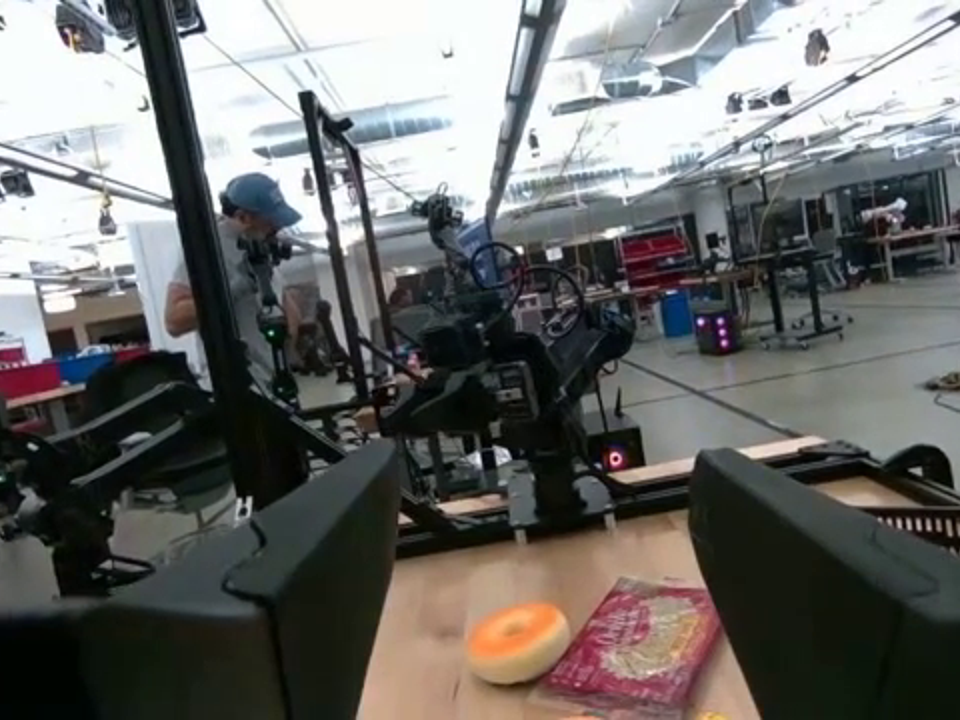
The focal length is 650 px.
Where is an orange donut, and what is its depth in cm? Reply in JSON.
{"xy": [517, 641], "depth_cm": 49.5}
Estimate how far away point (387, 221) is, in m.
5.30
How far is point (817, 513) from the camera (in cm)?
7.7
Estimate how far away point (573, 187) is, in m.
5.64
